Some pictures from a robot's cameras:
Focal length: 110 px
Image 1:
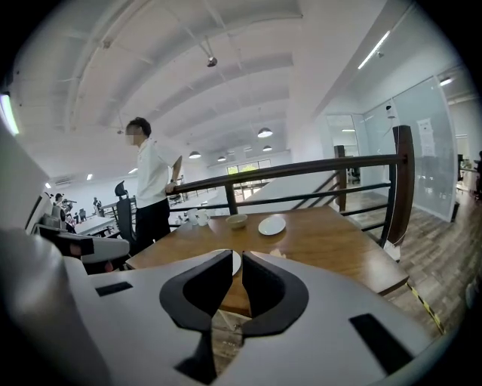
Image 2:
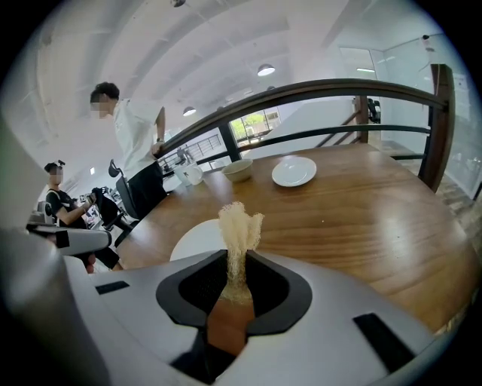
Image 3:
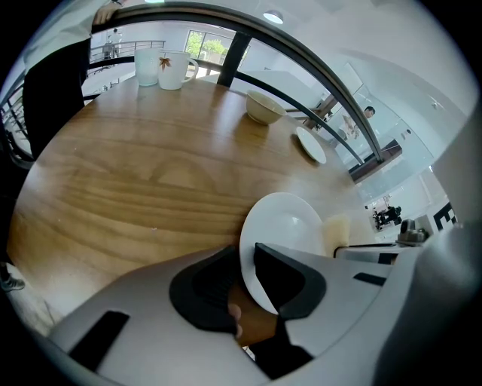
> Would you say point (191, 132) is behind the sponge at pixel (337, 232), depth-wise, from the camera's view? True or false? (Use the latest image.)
True
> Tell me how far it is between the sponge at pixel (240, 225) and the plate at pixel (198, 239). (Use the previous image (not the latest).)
0.16 metres
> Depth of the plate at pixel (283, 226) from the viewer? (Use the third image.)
0.14 metres
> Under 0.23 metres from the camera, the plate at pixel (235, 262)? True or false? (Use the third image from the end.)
False
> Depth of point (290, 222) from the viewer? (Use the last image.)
0.14 metres
